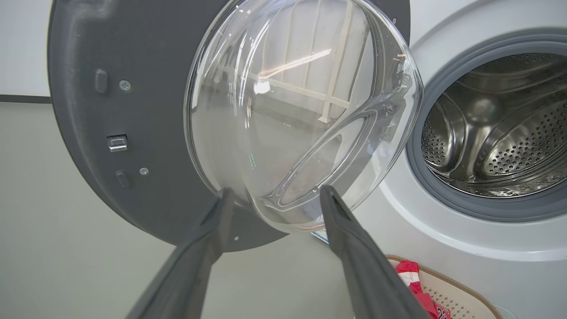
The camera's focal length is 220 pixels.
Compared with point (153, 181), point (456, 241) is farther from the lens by 299 mm.
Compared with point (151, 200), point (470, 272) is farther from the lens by 288 mm.
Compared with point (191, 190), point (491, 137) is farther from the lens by 387 mm.
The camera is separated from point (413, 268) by 454 mm.
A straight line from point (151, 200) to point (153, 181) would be 15 mm long.
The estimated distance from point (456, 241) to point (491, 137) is 324 mm.
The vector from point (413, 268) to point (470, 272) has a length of 117 mm.
